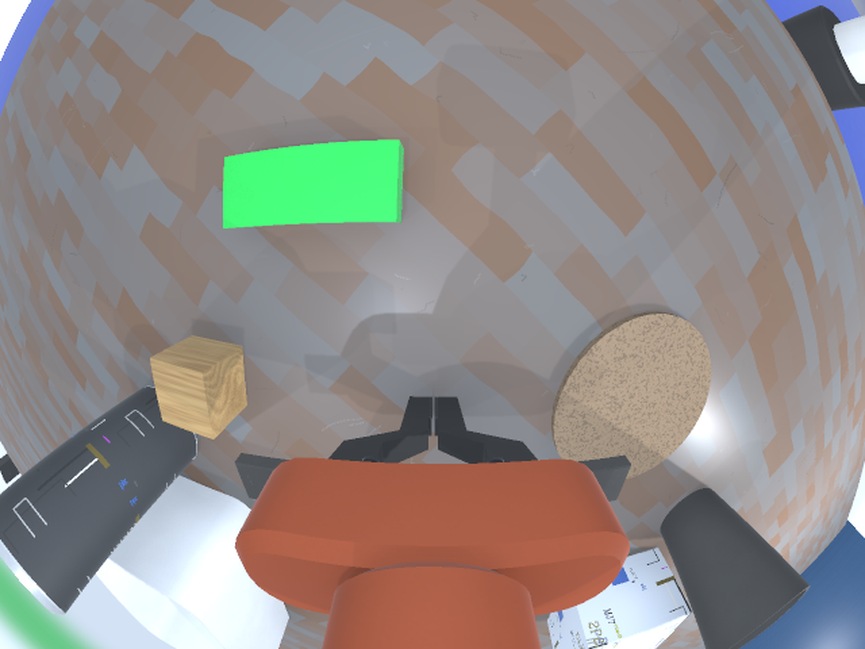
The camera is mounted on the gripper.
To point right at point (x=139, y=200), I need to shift 15.0 cm left and 10.0 cm up.
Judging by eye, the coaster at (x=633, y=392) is 13.5 cm from the camera.
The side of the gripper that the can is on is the left.
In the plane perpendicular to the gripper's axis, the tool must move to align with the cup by 15.9 cm right and 8.3 cm down.
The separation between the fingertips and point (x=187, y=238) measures 13.7 cm.
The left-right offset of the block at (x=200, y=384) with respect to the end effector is 9.1 cm left.
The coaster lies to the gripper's right.
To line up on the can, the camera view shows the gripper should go down.
